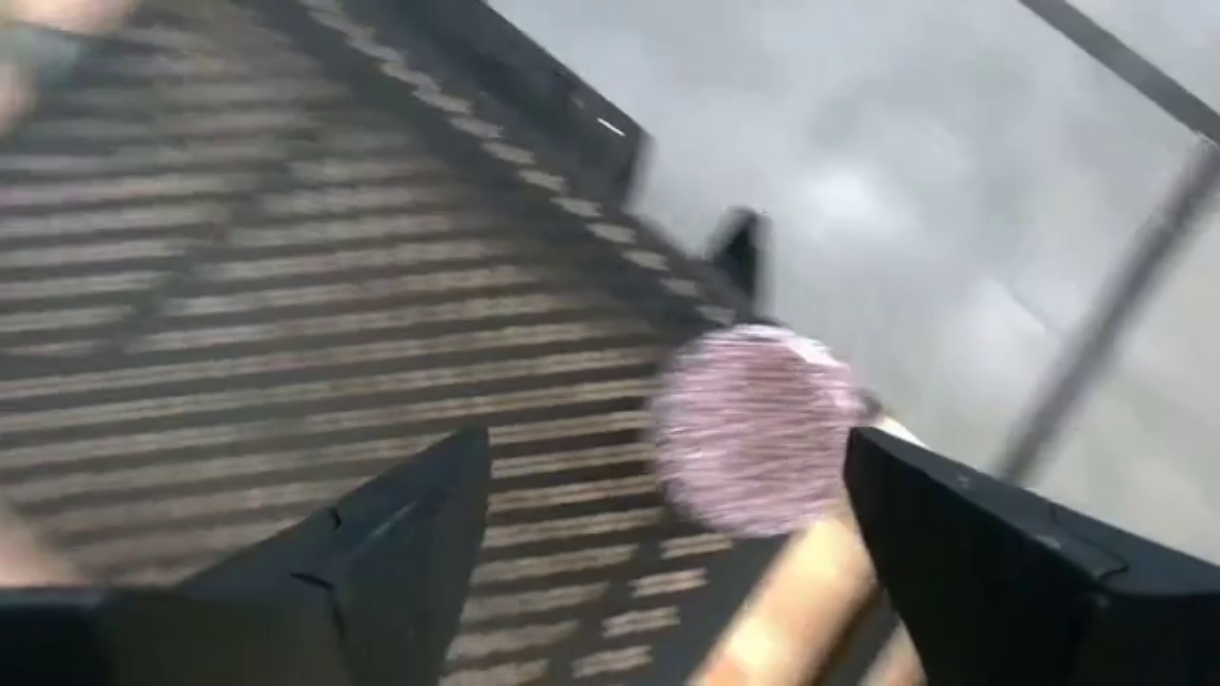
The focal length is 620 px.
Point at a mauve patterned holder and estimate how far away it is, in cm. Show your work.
Location: (759, 406)
Edge pixels: (721, 529), (790, 331)
Apparent span = sqrt((790 - 721)**2 + (529 - 331)**2) = 210 px
Actual span ~ 6.3 cm
Depth = focal length * actual span / apparent span = 620 * 6.3 / 210 = 18.6 cm
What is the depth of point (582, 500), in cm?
35.2
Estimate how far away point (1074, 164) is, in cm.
135.6
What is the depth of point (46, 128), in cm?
36.5
